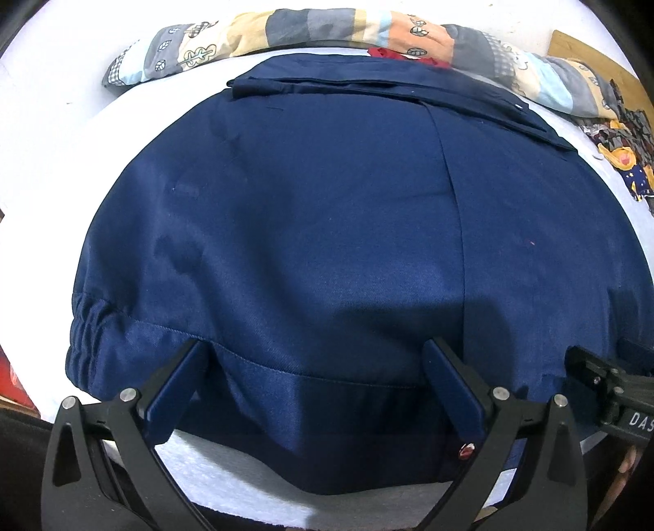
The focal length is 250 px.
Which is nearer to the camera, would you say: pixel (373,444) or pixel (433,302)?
Pixel (373,444)
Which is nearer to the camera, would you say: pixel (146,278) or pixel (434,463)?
Pixel (434,463)
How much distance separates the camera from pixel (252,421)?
95 millimetres
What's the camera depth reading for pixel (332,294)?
116 millimetres
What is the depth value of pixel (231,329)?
109 millimetres
